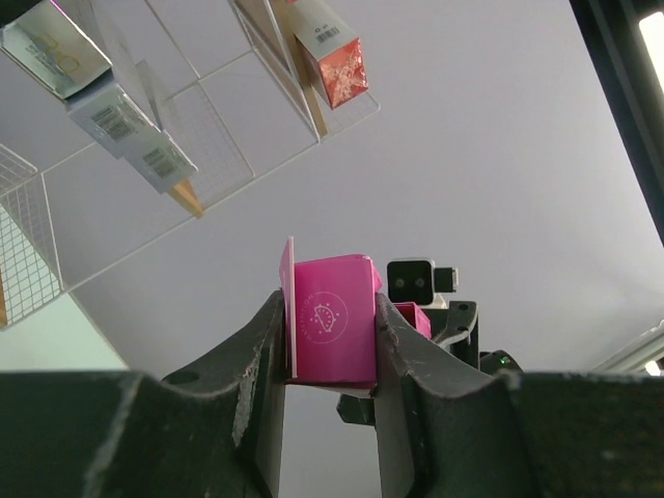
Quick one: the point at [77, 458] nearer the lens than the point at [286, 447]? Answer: Yes
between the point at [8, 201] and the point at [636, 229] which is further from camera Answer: The point at [636, 229]
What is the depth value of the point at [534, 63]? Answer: About 0.692 m
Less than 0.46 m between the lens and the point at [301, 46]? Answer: Yes
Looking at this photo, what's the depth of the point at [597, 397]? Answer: About 0.033 m
